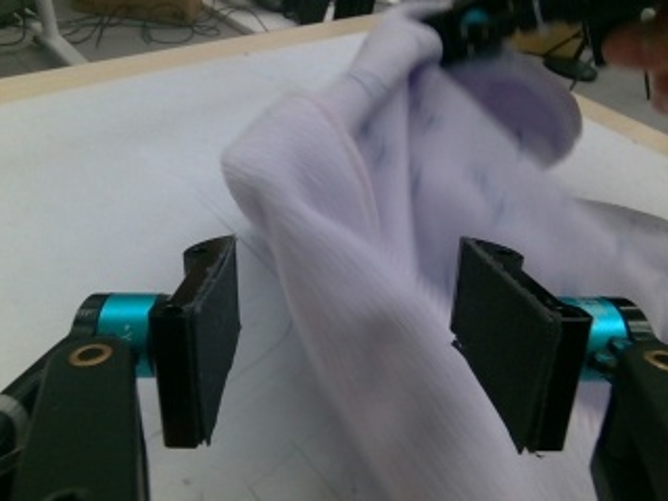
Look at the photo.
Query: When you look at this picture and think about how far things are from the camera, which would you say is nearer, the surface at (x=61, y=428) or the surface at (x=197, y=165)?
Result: the surface at (x=61, y=428)
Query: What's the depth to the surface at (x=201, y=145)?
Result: approximately 10.4 in
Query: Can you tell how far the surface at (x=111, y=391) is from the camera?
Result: approximately 2.3 in
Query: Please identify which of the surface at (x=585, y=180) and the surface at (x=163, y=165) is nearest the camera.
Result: the surface at (x=163, y=165)
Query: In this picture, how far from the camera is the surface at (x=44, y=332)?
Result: approximately 6.3 in
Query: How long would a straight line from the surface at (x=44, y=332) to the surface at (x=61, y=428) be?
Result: approximately 5.2 in
